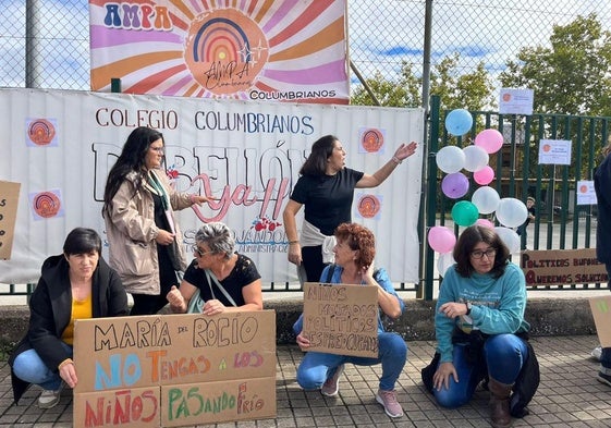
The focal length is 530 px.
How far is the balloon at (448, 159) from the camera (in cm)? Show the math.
Edges: (435, 159), (465, 159)
Real size ≈ 23.6 cm
Size in pixels = 465 − 435 = 30 px
Distance from the camera = focal length × real size ÷ size in pixels = 530 × 23.6 ÷ 30 = 416.9 cm
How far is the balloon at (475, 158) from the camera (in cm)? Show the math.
Edges: (473, 145), (473, 172)
Real size ≈ 22.3 cm
Size in pixels = 172 − 145 = 27 px
Distance from the camera = focal length × real size ÷ size in pixels = 530 × 22.3 ÷ 27 = 437.7 cm
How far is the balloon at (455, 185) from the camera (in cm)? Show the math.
Edges: (441, 185), (469, 185)
Real size ≈ 23.3 cm
Size in pixels = 469 − 441 = 28 px
Distance from the camera = focal length × real size ÷ size in pixels = 530 × 23.3 ÷ 28 = 441.0 cm
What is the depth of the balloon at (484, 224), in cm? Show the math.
Edges: (475, 221), (494, 226)
Real size ≈ 15.6 cm
Size in pixels = √((494 − 475)² + (226 − 221)²) = 20 px
Distance from the camera = focal length × real size ÷ size in pixels = 530 × 15.6 ÷ 20 = 413.4 cm
